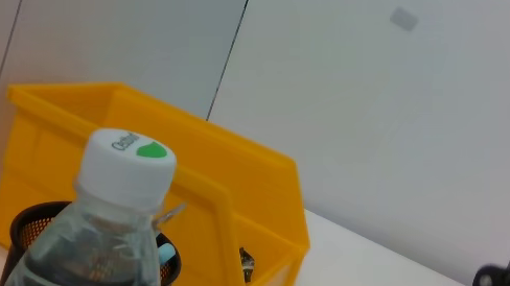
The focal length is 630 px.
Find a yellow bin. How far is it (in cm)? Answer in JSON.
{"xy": [237, 185], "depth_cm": 53.3}
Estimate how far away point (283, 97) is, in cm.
84.8
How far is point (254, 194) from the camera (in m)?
0.528
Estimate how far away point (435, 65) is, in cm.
77.7
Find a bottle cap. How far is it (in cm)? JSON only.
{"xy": [129, 168], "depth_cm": 21.0}
